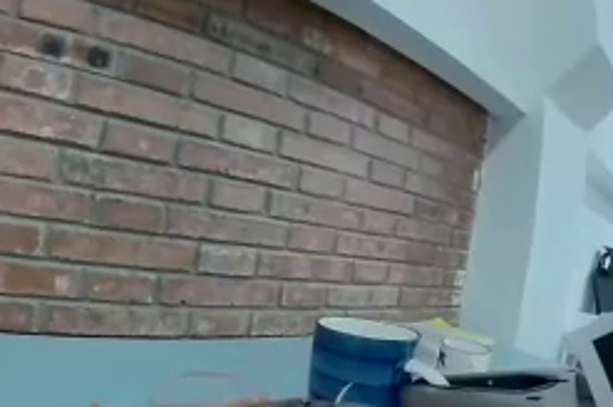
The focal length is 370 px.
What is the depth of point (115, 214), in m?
0.549
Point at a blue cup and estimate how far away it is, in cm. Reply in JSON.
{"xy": [356, 358], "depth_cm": 22.6}
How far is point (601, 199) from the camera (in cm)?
183.9
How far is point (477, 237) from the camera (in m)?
1.065
